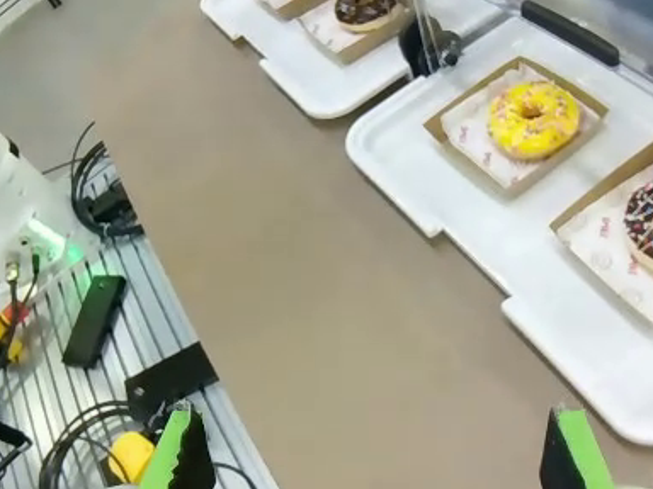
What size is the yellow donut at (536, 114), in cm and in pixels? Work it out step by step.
Actual span ≈ 9.0 cm
Opposite edges: (488, 120), (579, 120)
Span in the image = 579 - 488 = 91 px
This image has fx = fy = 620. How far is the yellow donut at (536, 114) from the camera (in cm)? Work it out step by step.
Distance from the camera = focal length × actual span / span in the image = 620 × 9.0 / 91 = 61.3 cm
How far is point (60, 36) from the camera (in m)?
3.117
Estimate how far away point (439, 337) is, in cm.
52.5
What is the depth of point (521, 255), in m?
0.537
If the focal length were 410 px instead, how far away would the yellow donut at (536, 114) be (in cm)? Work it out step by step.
Distance from the camera = focal length × actual span / span in the image = 410 × 9.0 / 91 = 40.5 cm
